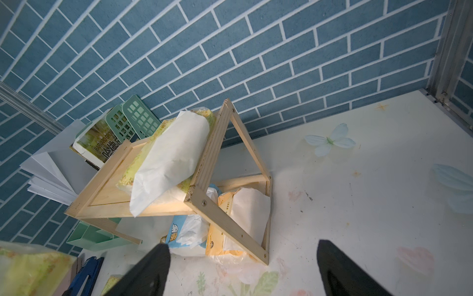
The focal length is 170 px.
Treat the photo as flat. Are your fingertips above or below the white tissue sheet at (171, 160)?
below
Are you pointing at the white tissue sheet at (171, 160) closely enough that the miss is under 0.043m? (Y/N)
N
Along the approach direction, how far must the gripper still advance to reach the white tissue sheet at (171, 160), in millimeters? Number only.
90
